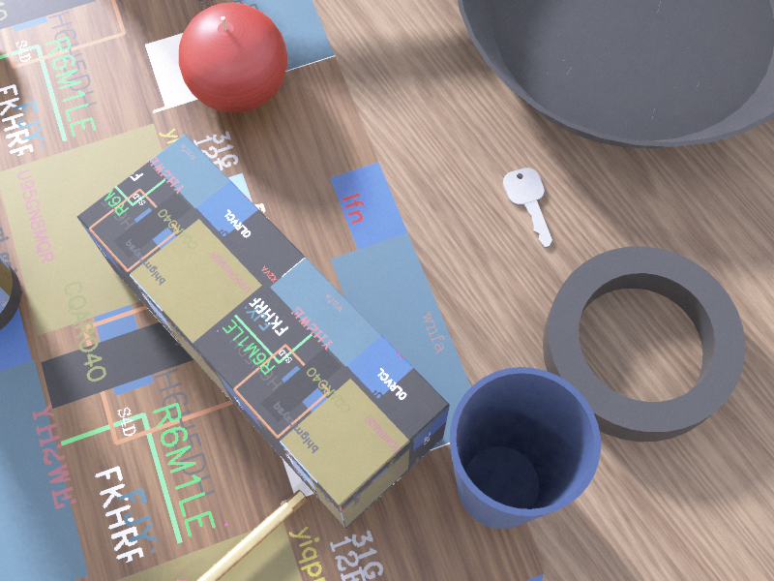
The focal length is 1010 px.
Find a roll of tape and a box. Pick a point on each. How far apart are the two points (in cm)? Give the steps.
Roll of tape: pixel (681, 290), depth ≈ 58.0 cm
Box: pixel (268, 328), depth ≈ 51.1 cm
Offset in the image plane ≈ 23.1 cm
Depth offset = 58.0 − 51.1 = 6.9 cm
Total distance = √(offset in the image plane² + depth offset²) = √(23.1² + 6.9²) = 24.1 cm
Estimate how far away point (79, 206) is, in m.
0.622
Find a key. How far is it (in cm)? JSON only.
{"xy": [528, 198], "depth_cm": 61.9}
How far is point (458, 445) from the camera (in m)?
0.473
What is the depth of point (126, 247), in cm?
52.8
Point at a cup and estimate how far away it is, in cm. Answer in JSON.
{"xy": [522, 446], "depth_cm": 55.1}
